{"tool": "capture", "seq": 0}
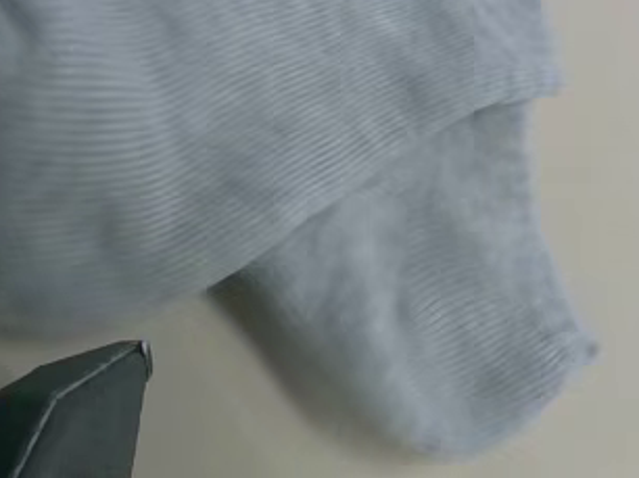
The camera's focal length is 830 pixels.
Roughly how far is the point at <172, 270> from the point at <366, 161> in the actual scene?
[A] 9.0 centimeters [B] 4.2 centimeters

B

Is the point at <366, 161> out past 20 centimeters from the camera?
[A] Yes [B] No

B

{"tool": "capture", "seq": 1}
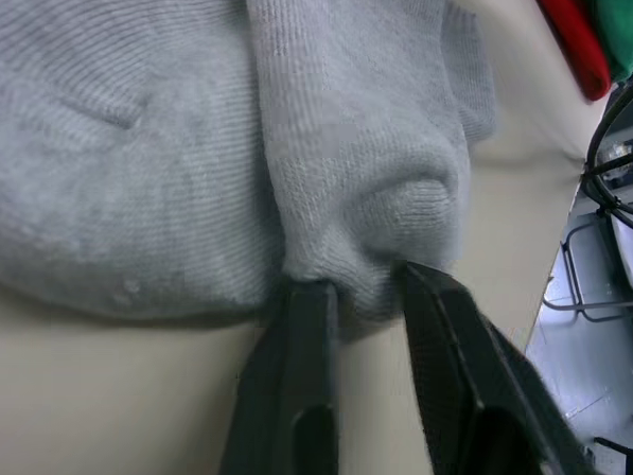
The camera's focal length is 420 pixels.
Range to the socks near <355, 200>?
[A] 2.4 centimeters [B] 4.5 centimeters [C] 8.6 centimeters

C

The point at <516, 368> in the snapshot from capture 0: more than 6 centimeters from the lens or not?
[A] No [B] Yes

B

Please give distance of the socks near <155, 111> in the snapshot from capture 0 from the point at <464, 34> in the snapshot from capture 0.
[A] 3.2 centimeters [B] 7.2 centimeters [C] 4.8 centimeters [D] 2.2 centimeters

B

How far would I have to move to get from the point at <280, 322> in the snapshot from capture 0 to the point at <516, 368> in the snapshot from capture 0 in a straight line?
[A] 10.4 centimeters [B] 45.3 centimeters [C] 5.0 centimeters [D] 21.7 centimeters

C

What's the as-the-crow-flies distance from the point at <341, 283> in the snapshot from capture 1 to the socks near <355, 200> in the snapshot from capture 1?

1.8 centimeters.

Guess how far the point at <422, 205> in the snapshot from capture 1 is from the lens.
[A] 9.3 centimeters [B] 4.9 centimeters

A

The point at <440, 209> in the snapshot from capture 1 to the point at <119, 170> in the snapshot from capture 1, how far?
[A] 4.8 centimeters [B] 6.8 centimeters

B

